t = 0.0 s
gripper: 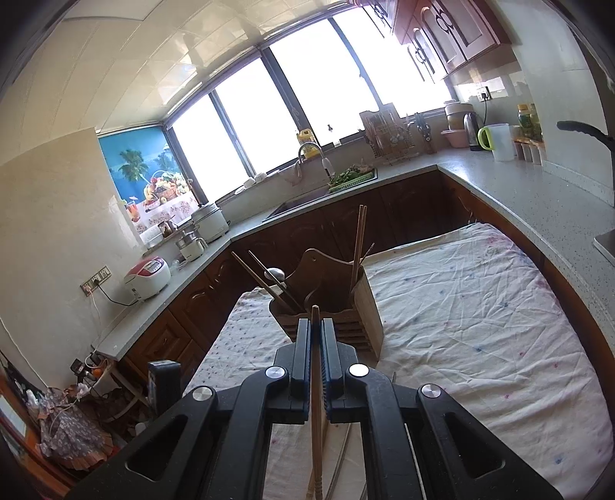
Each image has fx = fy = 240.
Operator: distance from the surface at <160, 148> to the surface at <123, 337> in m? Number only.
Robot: 1.97
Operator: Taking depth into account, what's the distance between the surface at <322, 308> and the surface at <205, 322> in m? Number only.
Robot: 1.15
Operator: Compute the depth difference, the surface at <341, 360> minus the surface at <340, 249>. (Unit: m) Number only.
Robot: -1.38
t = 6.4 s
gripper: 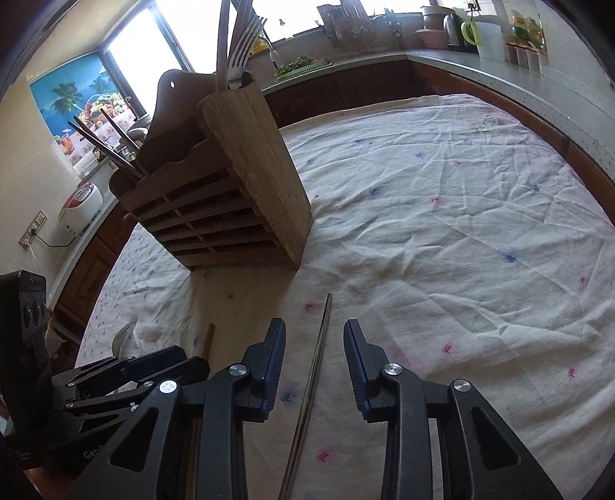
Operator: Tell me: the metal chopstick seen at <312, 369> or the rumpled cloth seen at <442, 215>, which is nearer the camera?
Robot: metal chopstick
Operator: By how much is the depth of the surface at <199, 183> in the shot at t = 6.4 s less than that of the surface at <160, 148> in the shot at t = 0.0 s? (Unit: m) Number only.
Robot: 1.74
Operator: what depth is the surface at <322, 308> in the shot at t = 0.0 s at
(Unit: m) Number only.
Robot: 0.35
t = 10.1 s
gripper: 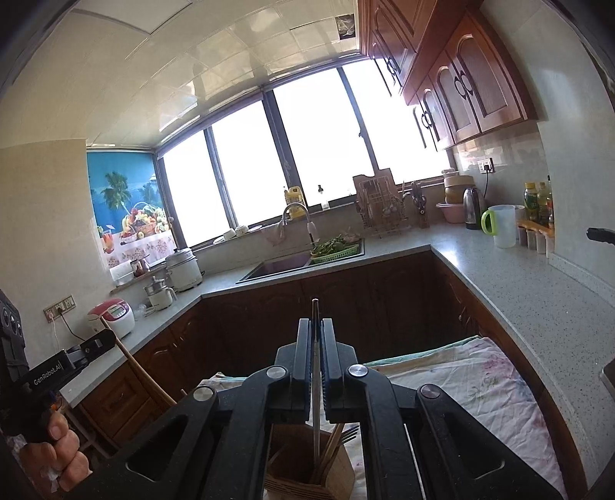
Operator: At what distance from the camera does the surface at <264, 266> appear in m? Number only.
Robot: 1.76
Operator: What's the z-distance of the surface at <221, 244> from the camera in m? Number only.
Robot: 1.96
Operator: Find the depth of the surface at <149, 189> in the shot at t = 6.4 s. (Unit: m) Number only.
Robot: 0.14
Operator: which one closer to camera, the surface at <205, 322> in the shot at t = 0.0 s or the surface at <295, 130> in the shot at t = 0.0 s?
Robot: surface at <205, 322> in the shot at t = 0.0 s
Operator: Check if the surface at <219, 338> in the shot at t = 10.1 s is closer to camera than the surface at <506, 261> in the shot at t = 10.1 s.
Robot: no
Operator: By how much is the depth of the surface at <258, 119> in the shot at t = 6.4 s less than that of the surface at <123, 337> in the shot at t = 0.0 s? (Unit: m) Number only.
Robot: 0.71
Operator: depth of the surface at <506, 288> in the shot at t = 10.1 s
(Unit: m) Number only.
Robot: 0.49
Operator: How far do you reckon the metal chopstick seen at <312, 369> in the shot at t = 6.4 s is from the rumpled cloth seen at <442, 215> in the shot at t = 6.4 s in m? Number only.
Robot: 0.15
